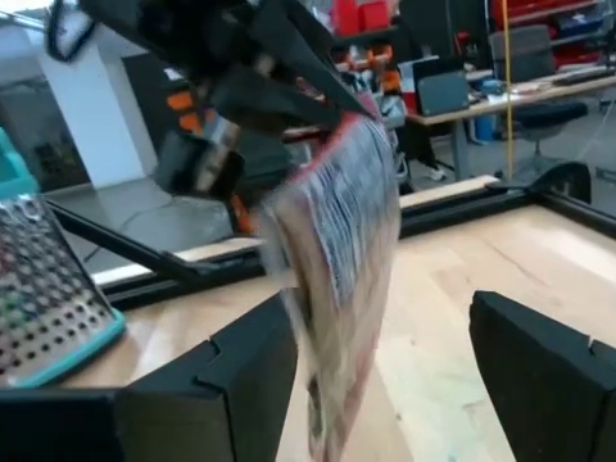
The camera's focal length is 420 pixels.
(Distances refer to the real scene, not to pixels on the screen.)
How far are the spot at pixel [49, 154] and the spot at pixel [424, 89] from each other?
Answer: 447 centimeters
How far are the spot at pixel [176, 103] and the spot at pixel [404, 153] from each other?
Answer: 143 centimeters
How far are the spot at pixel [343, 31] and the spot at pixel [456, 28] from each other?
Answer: 289 centimeters
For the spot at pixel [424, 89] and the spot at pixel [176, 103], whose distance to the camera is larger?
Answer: The spot at pixel [176, 103]
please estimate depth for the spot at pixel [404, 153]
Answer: 231 centimeters
